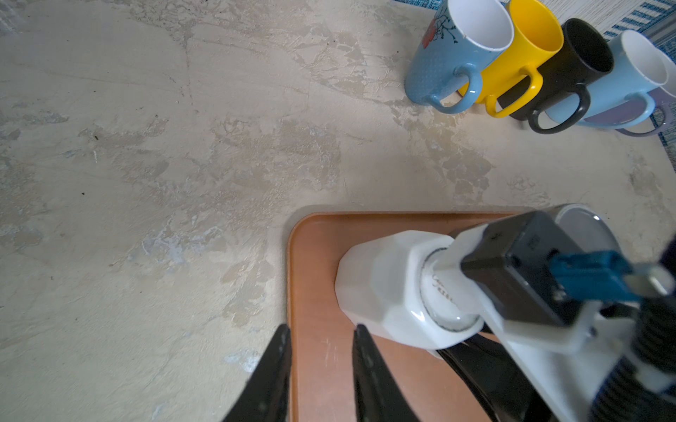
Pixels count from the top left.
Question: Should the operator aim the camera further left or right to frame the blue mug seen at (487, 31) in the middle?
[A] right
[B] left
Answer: A

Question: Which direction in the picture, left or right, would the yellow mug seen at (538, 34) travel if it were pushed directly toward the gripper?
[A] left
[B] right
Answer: A

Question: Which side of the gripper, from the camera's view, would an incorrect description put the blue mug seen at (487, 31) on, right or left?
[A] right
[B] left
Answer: B

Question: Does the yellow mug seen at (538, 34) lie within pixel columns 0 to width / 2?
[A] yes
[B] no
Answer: B

